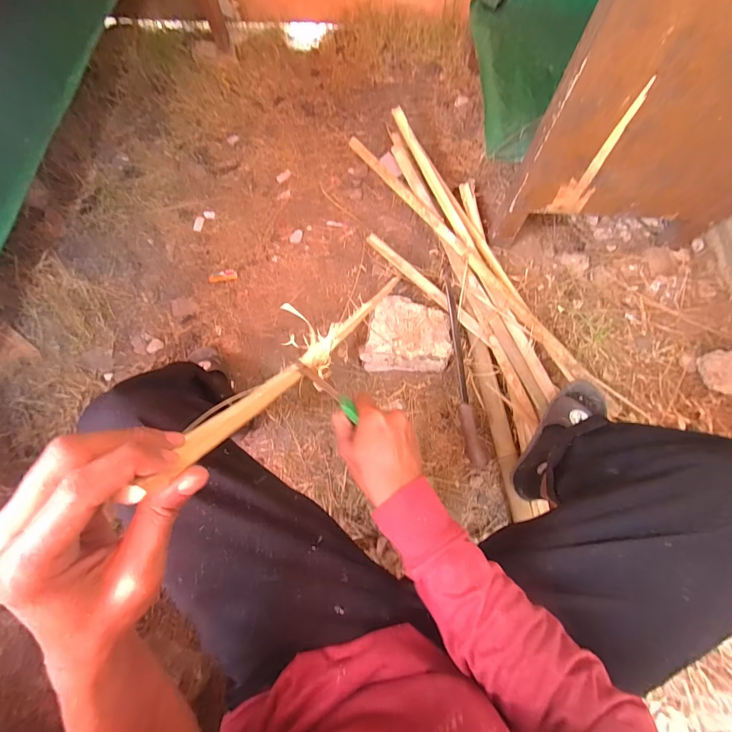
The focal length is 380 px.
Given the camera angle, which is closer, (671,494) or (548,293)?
(671,494)

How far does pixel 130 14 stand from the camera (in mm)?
1388

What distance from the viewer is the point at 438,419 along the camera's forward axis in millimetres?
860

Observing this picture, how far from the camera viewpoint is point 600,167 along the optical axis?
2.512ft

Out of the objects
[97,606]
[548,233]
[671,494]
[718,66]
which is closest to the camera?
[97,606]

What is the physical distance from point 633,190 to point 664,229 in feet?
1.04

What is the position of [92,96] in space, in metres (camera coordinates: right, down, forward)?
(-0.911, -0.896, 1.252)

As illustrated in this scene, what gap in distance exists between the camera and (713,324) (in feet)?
3.02

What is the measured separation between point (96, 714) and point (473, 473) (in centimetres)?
72.2

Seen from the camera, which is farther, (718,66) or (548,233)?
(548,233)

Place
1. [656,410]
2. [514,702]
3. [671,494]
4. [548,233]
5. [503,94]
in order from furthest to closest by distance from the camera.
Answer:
[548,233]
[503,94]
[656,410]
[671,494]
[514,702]

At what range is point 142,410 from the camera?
1.259ft

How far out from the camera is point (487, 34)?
3.437 feet

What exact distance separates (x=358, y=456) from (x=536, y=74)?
3.767ft

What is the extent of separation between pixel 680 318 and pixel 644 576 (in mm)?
878

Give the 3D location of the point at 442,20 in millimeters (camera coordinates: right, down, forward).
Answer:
(278, -1253, 1346)

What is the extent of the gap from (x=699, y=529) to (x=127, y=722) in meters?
0.41

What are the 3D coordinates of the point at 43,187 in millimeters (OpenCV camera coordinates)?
(-947, -525, 1110)

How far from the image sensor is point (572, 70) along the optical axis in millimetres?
614

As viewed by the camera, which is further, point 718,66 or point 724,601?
point 718,66

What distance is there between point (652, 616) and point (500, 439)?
0.50 metres

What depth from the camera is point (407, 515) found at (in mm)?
339

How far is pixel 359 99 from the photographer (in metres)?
1.27
